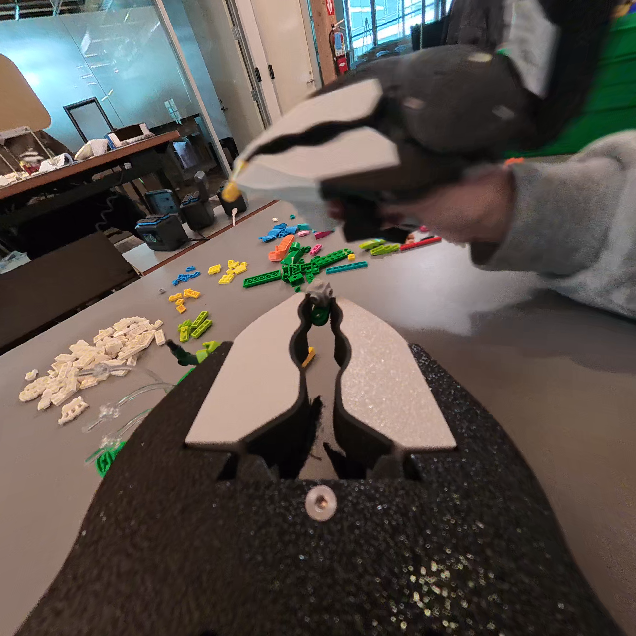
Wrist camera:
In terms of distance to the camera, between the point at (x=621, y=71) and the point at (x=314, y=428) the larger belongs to the point at (x=621, y=71).
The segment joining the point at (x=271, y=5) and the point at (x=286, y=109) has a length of 1087 millimetres.
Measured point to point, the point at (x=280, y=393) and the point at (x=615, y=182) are 218 millimetres apart.
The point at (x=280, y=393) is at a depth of 76 millimetres.
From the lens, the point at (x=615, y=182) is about 151 millimetres away.
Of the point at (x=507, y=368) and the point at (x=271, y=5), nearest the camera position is the point at (x=507, y=368).
